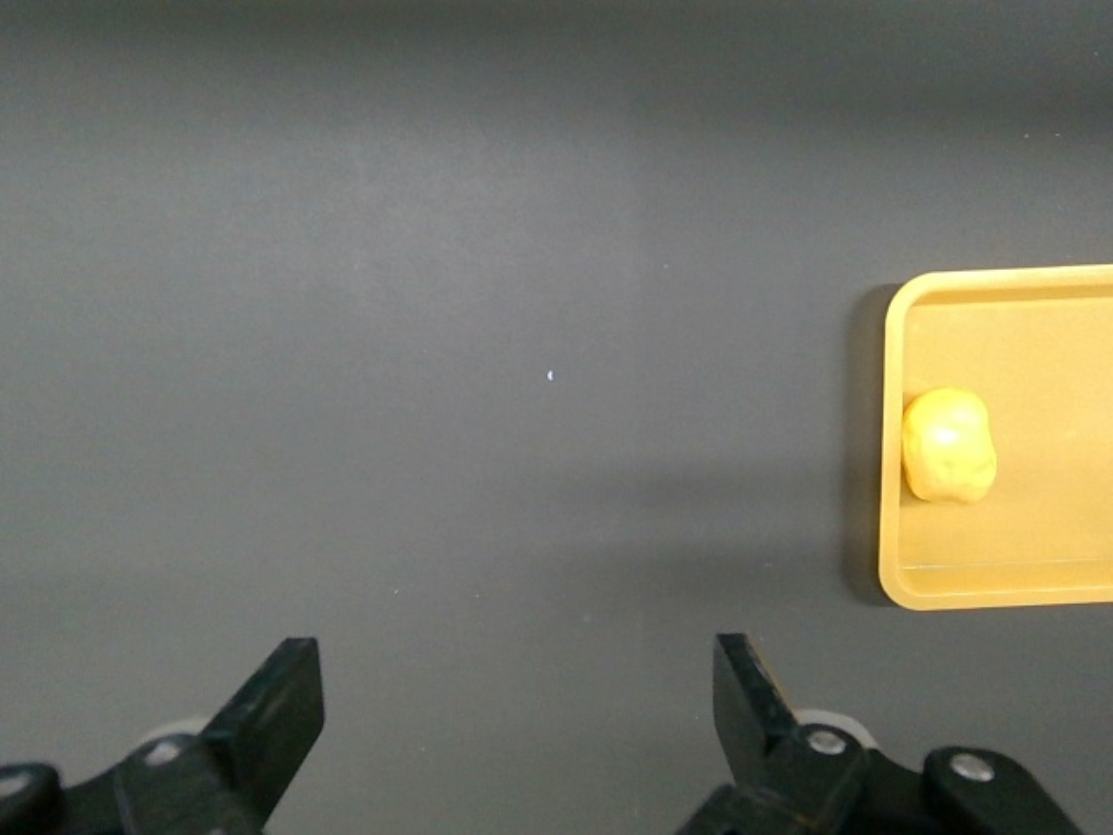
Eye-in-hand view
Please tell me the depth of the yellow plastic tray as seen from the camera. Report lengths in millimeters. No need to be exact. 528 millimeters
